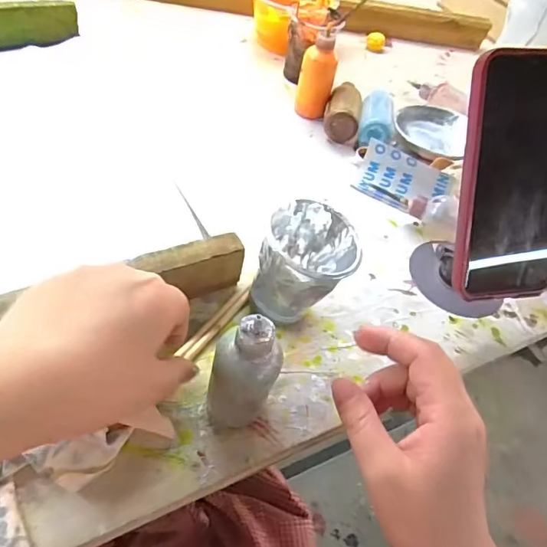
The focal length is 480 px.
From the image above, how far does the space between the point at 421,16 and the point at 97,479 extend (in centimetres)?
75.8

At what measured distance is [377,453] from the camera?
0.814 feet

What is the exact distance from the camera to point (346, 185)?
0.48m

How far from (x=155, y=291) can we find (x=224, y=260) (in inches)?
4.05

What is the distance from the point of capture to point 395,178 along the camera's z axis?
47.8 cm

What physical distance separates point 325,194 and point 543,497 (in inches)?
46.11

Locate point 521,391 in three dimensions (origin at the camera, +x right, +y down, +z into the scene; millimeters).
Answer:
(687, 328, 1339)

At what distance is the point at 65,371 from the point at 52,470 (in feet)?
0.26

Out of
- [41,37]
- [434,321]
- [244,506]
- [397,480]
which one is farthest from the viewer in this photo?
[41,37]

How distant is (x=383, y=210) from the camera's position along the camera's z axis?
0.46 metres

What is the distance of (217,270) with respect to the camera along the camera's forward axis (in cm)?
33.4

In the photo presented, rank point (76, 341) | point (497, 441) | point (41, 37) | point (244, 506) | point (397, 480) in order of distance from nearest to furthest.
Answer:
point (76, 341)
point (397, 480)
point (244, 506)
point (41, 37)
point (497, 441)

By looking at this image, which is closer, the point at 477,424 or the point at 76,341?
the point at 76,341

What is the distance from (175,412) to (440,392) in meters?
0.15

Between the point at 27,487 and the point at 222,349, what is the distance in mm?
129

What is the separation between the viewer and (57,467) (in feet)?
0.81

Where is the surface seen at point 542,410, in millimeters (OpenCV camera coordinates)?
(736, 375, 1323)

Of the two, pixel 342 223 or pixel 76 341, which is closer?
pixel 76 341

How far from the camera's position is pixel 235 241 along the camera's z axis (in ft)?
1.10

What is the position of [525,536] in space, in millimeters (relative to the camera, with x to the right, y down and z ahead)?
(579, 606, 1112)

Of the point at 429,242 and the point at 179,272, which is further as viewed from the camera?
the point at 429,242

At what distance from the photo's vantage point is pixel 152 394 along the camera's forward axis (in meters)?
0.24

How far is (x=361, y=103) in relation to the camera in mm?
535
